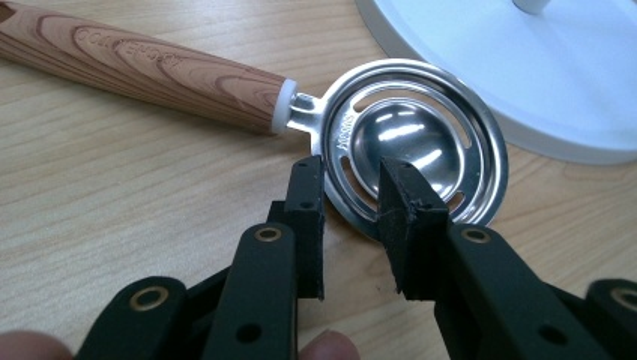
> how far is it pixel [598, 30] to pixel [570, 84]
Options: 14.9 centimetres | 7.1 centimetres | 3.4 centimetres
7.1 centimetres
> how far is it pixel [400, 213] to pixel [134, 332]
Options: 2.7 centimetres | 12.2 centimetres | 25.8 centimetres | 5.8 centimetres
5.8 centimetres
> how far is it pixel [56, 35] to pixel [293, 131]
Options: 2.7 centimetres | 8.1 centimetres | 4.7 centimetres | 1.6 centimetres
8.1 centimetres
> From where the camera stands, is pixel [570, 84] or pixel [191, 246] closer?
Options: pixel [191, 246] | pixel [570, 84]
pixel [191, 246]
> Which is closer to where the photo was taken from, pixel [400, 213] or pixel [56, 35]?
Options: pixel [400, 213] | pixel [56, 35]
pixel [400, 213]
